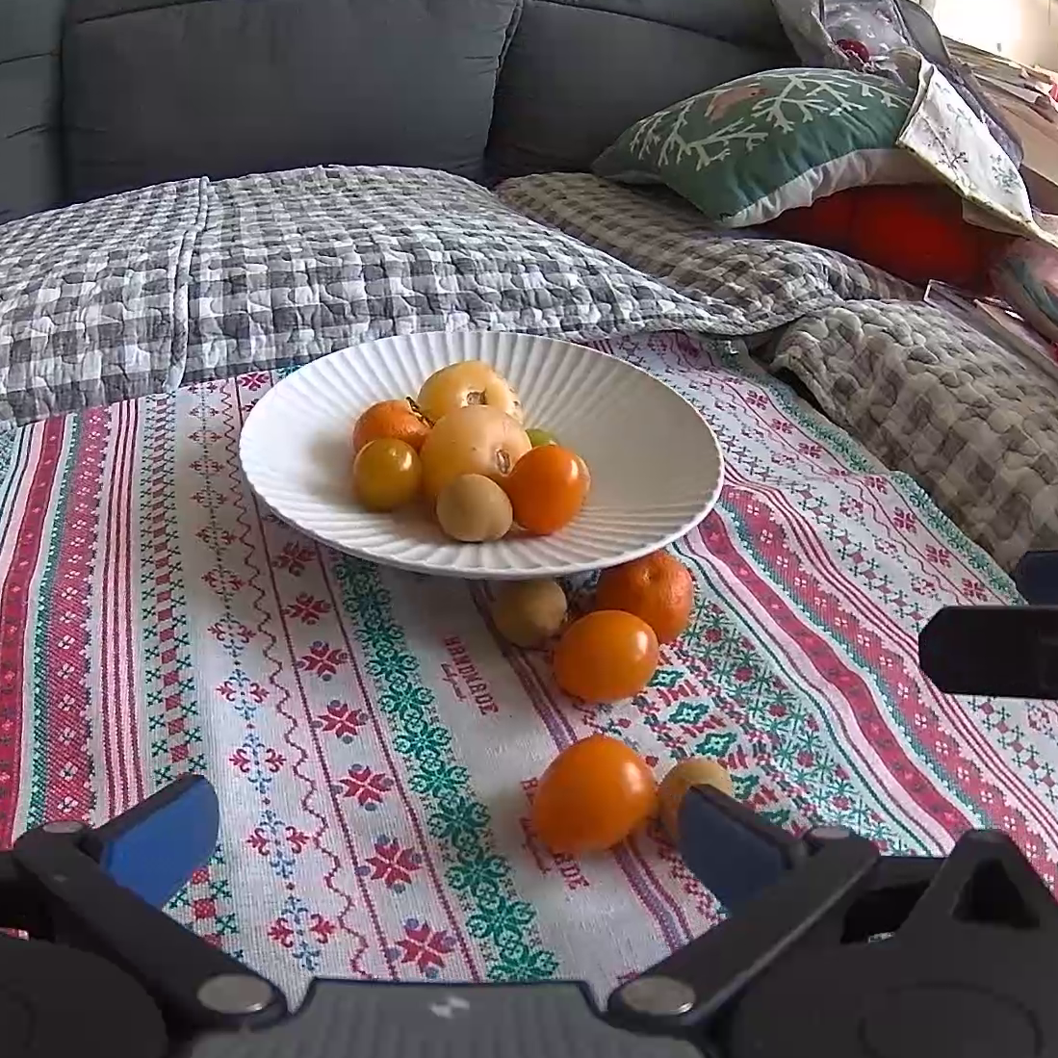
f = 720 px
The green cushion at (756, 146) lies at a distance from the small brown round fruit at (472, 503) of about 0.514 m.
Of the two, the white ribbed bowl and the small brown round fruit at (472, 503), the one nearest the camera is the small brown round fruit.
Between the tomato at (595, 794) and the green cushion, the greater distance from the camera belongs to the green cushion.
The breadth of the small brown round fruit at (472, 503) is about 0.028 m.
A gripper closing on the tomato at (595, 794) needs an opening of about 0.037 m.
